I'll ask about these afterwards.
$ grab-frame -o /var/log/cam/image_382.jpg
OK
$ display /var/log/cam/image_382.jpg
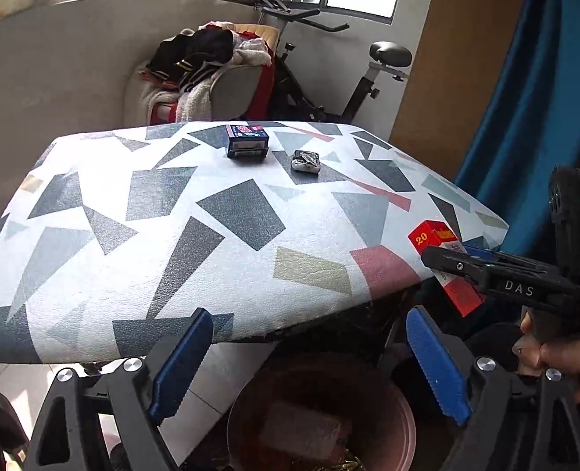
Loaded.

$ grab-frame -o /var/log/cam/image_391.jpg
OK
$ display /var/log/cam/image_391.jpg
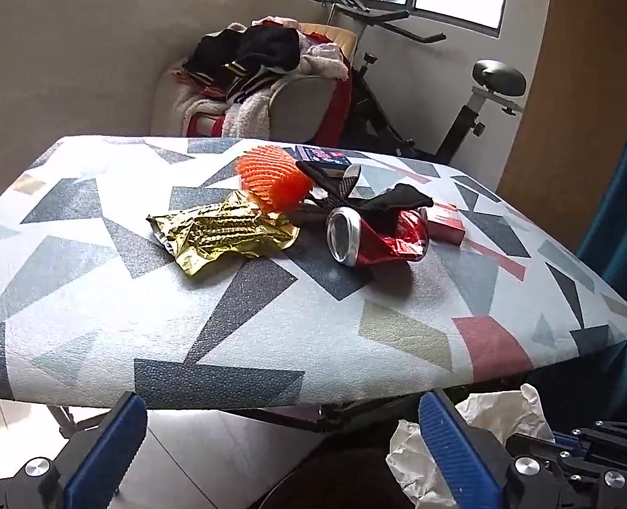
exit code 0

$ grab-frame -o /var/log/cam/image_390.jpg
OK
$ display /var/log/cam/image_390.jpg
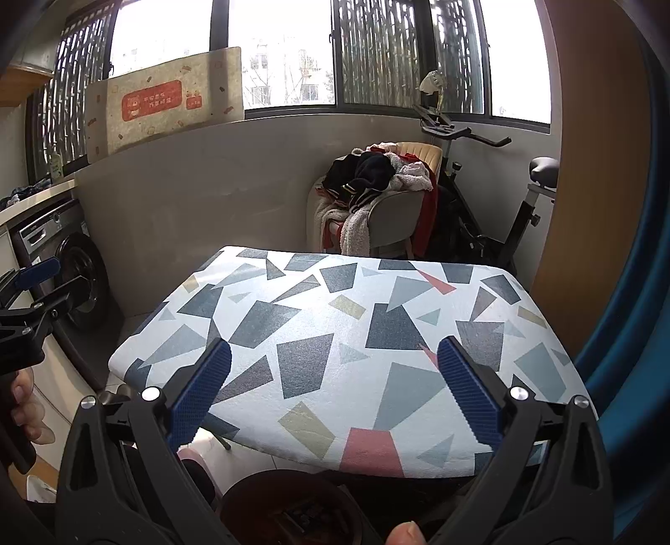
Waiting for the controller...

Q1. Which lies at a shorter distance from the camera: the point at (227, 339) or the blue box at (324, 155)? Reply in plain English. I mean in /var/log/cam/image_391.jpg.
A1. The nearer to the camera, of the point at (227, 339) and the blue box at (324, 155), is the point at (227, 339).

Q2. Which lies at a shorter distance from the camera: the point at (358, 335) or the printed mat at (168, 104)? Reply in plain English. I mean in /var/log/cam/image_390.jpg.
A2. Comparing how far the point at (358, 335) and the printed mat at (168, 104) are from the camera, the nearer is the point at (358, 335).

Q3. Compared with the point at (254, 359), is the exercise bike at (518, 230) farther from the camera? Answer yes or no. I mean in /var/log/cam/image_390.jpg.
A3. yes

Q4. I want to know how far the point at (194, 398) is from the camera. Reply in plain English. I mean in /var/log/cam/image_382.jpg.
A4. The point at (194, 398) sits 56.9 centimeters from the camera.

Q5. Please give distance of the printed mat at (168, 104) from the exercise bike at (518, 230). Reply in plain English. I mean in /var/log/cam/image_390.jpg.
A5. The 3D distance between the printed mat at (168, 104) and the exercise bike at (518, 230) comes to 189.2 centimeters.

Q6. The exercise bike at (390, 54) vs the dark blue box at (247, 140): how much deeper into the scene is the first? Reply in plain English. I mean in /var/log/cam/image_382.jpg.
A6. The depth of the exercise bike at (390, 54) exceeds that of the dark blue box at (247, 140) by 44.9 centimeters.

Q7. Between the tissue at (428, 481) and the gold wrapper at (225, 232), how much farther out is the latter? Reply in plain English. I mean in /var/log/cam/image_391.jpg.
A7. Along the depth axis, the gold wrapper at (225, 232) lies beyond the tissue at (428, 481) by 14.2 centimeters.

